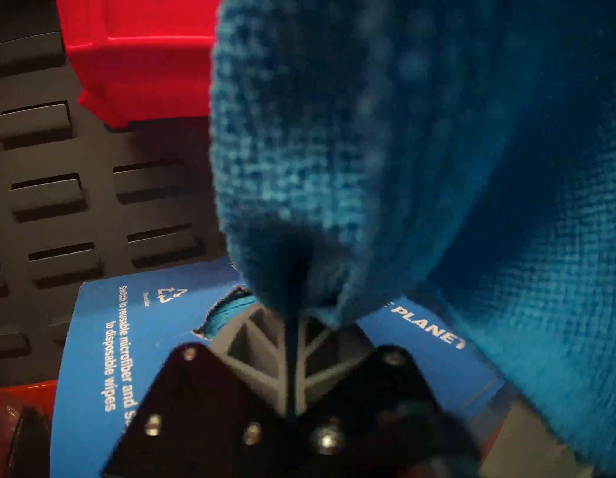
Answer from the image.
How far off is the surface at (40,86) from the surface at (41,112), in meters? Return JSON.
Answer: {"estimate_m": 0.018}
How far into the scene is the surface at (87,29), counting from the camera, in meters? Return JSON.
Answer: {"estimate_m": 0.063}
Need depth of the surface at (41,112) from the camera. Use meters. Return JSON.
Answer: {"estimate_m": 0.150}
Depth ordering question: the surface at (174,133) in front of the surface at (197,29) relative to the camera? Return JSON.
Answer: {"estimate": false}
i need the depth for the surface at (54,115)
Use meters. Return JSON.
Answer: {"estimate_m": 0.155}
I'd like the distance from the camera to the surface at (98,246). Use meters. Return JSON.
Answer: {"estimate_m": 0.191}
